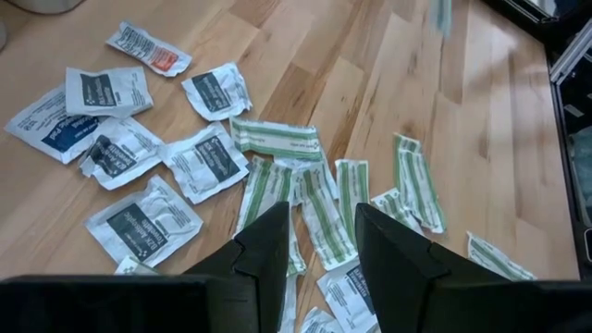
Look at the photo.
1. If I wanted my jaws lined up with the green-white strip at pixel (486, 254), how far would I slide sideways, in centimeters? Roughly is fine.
My estimate is 18 centimeters right.
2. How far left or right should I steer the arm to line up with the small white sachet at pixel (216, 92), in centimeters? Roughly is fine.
Maybe 8 centimeters left.
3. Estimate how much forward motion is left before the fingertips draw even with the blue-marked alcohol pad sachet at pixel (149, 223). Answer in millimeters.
The blue-marked alcohol pad sachet at pixel (149, 223) is 79 millimeters ahead.
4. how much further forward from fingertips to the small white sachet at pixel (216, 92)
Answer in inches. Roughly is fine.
Still 7 inches.
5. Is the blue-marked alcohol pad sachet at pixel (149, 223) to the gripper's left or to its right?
For the blue-marked alcohol pad sachet at pixel (149, 223), it's left.
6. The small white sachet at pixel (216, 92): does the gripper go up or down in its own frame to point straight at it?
In the end effector's frame, the vertical direction toward the small white sachet at pixel (216, 92) is up.
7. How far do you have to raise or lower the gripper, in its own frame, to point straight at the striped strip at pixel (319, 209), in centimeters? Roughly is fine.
The TCP, moving up or down in the end effector's frame to center on the striped strip at pixel (319, 209), needs to go 6 centimeters down.
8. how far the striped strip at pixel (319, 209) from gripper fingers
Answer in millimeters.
The striped strip at pixel (319, 209) is 143 millimeters away.
